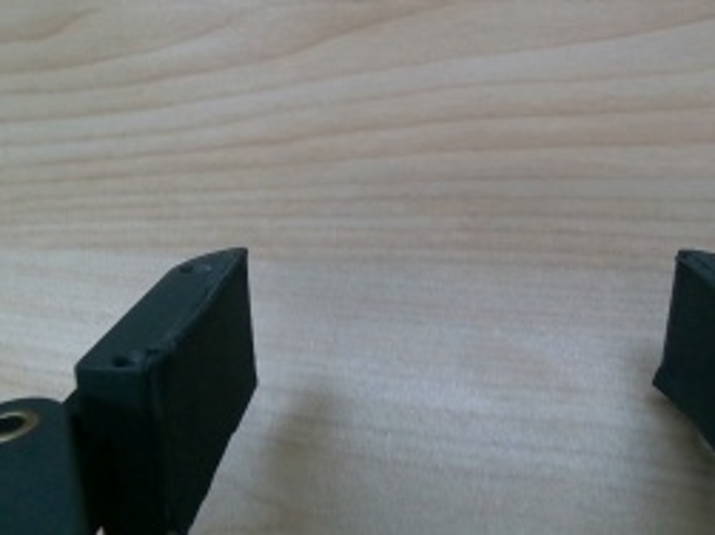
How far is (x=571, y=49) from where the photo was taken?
152 millimetres

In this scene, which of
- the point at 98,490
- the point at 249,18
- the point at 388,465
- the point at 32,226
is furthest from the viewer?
the point at 249,18

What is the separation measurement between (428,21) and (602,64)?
0.05 metres

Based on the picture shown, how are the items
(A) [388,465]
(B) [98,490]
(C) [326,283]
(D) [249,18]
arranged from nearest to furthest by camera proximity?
(B) [98,490] → (A) [388,465] → (C) [326,283] → (D) [249,18]

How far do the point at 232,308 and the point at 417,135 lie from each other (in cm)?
7.5

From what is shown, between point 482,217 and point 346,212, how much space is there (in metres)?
0.03

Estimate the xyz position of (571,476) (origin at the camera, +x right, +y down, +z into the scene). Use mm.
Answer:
(36, 35, 101)

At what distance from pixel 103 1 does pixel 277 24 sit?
0.06 m

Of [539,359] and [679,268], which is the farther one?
[539,359]

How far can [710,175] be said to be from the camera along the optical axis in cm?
12.6

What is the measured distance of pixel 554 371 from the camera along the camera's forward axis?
11.1 cm

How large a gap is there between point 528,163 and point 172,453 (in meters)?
0.10

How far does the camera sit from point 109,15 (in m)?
0.19

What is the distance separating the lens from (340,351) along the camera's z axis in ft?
0.40

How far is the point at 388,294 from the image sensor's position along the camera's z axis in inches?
4.95

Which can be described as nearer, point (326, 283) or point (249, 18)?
point (326, 283)

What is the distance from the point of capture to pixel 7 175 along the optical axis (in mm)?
163

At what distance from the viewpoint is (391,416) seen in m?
0.11

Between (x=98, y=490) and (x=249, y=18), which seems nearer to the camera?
(x=98, y=490)

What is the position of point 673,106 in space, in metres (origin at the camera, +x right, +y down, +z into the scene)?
(0.074, -0.037, 0.137)

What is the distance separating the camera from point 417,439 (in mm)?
110

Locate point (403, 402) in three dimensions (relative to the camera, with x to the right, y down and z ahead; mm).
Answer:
(9, 25, 114)

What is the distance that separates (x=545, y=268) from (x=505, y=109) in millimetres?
45
